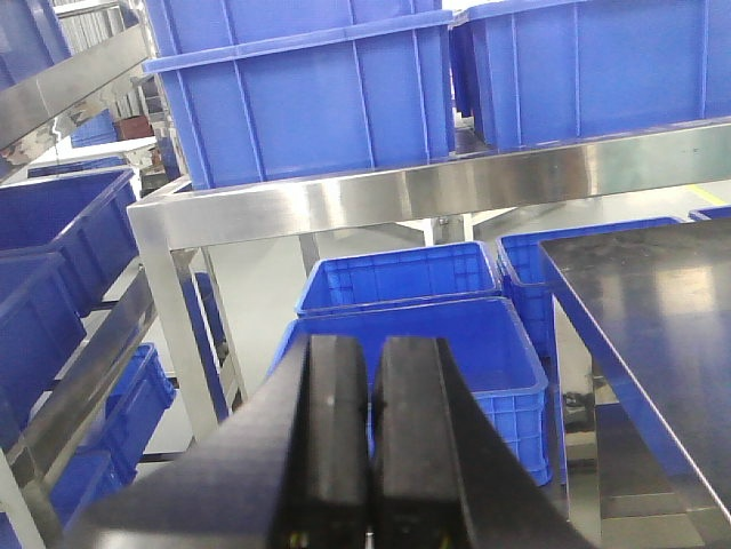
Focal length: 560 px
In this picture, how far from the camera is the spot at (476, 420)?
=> About 9.1 centimeters.
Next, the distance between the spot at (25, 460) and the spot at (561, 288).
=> About 69.7 centimeters.
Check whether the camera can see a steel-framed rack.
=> Yes.
